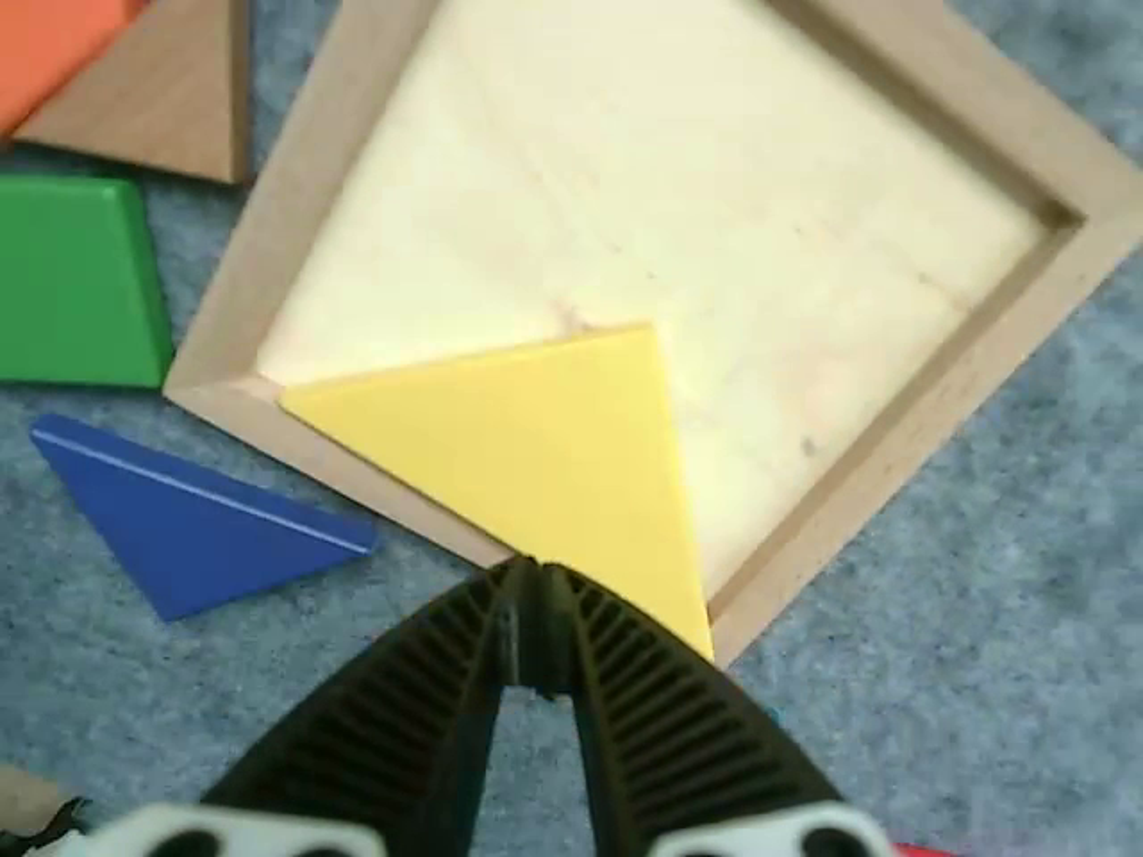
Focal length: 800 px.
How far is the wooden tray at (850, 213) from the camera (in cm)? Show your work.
Actual span ≈ 12.2 cm
Edges: (300, 92), (972, 408)
Span in pixels = sqrt((972 - 300)^2 + (408 - 92)^2) = 743 px
Distance from the camera = focal length * actual span / span in pixels = 800 * 12.2 / 743 = 13.1 cm
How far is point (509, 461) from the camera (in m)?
0.14
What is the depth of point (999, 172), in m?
0.13
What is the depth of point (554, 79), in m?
0.12
